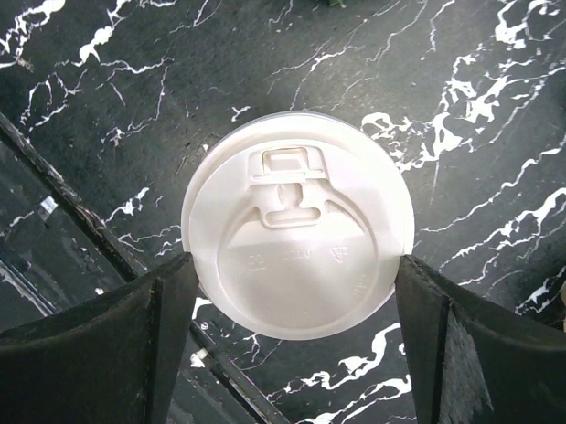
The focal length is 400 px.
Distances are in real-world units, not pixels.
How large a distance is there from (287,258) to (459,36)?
222 mm

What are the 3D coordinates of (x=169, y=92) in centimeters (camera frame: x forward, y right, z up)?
(28.1, -7.8, 8.3)

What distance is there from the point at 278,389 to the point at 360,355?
7.6cm

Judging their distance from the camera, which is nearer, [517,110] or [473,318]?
[473,318]

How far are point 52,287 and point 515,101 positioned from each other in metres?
0.377

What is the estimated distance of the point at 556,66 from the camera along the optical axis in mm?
268

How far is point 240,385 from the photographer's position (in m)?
0.339

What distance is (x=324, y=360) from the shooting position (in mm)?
330

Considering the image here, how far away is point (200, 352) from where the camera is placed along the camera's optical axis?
0.334 m

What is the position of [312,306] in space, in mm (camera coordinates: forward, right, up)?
(147, 11, -35)

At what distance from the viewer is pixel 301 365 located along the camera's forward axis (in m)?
0.331

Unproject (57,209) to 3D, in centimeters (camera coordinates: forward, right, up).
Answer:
(30.6, -16.6, 0.2)

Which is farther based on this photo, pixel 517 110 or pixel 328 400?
pixel 328 400

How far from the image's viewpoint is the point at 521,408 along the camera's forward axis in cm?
5.8

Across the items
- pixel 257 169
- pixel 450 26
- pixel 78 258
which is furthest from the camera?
pixel 78 258

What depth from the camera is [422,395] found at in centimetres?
11.0

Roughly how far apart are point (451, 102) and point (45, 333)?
278 millimetres

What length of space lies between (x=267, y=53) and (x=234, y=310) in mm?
191

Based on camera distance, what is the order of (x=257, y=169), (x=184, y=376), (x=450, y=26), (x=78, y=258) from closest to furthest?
(x=257, y=169) → (x=450, y=26) → (x=78, y=258) → (x=184, y=376)

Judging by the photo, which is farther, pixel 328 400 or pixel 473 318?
pixel 328 400

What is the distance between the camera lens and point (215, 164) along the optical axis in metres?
0.134

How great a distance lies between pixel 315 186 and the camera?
0.135m
